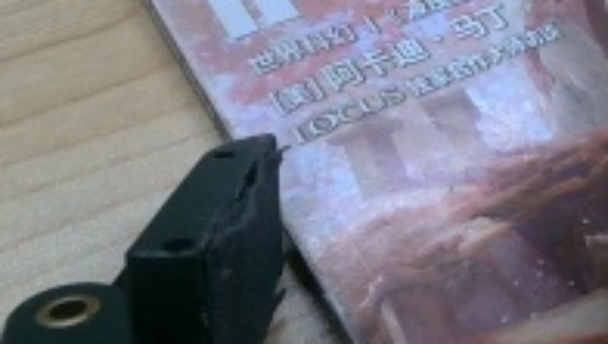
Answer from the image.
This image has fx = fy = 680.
**how far away is the cover @ (538, 88) from the camera in this shot
I need it in cm.**
Approx. 12.5 cm

**Looking at this photo, what's the depth of point (100, 311)? I need it in cm.**
Approx. 6.8 cm

**The cover @ (538, 88) is how far from point (100, 311)? I need it in cm.**
Approx. 9.1 cm

